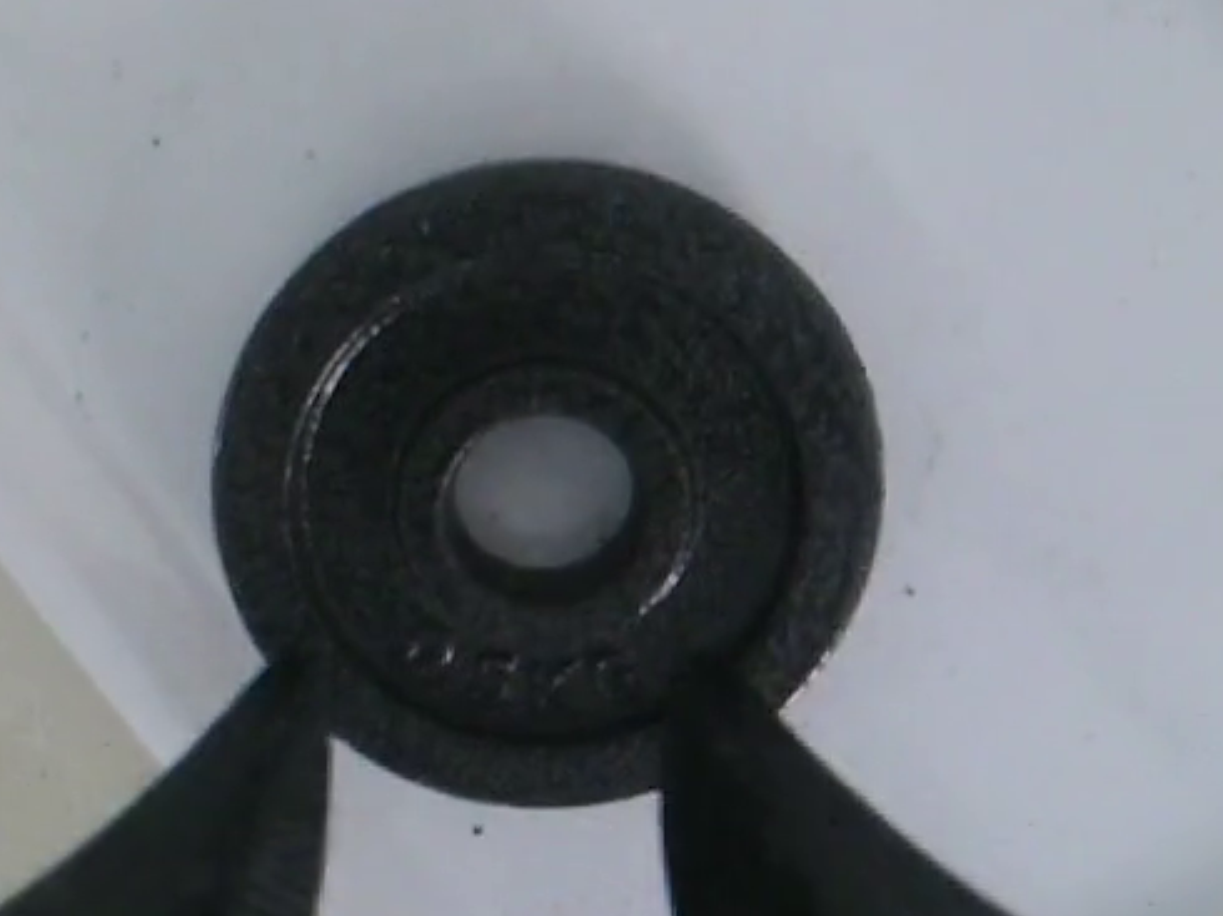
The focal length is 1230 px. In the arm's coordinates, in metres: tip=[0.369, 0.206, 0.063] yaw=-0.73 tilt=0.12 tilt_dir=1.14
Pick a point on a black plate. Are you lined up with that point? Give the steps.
Black plate: at (710, 368)
Where the gripper would land: (511, 528)
Offset right in the image ≈ 0.026 m
Offset up in the image ≈ 0.026 m
Image right, in the arm's axes = (cos(yaw), sin(yaw)) = (cos(-0.73), sin(-0.73)) = (0.745, -0.667)
Image up, in the arm's axes = (-sin(yaw), cos(yaw)) = (0.667, 0.745)
Move = offset right * image right + offset up * image up = 0.026 * (0.745, -0.667) + 0.026 * (0.667, 0.745) = (0.037, 0.002) m
New position = tip + move = (0.369, 0.206) + (0.037, 0.002) = (0.406, 0.208) m
Length of the move = sqrt(0.037^2 + 0.002^2) = 0.037 m
Lined up (within 0.02 m)? 0.037 >= 0.02, so no
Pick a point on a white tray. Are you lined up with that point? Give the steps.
White tray: at (1009, 146)
Where the gripper would land: (511, 528)
Offset right in the image ≈ 0.066 m
Offset up in the image ≈ 0.057 m
Image right, in the arm's axes = (cos(yaw), sin(yaw)) = (cos(-0.73), sin(-0.73)) = (0.745, -0.667)
Image up, in the arm's axes = (-sin(yaw), cos(yaw)) = (0.667, 0.745)
Move = offset right * image right + offset up * image up = 0.066 * (0.745, -0.667) + 0.057 * (0.667, 0.745) = (0.087, -0.002) m
New position = tip + move = (0.369, 0.206) + (0.087, -0.002) = (0.456, 0.204) m
Length of the move = sqrt(0.087^2 + (-0.002)^2) = 0.087 m
Lined up (within 0.02 m)? 0.087 >= 0.02, so no
